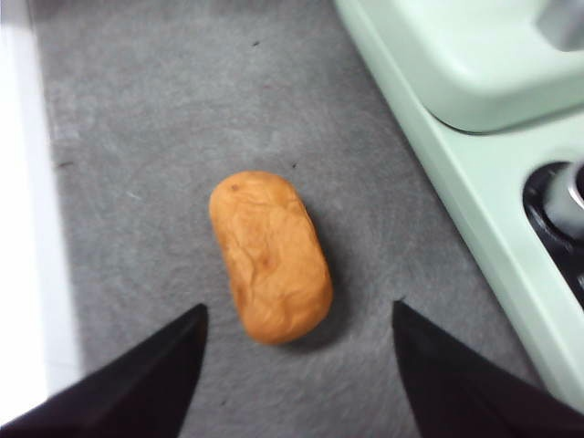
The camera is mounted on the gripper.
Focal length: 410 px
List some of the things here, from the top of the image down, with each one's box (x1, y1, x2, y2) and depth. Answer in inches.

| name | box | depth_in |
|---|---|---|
| light green toy stove | [337, 0, 584, 412] | 7.4 |
| orange bread roll | [209, 172, 332, 344] | 7.2 |

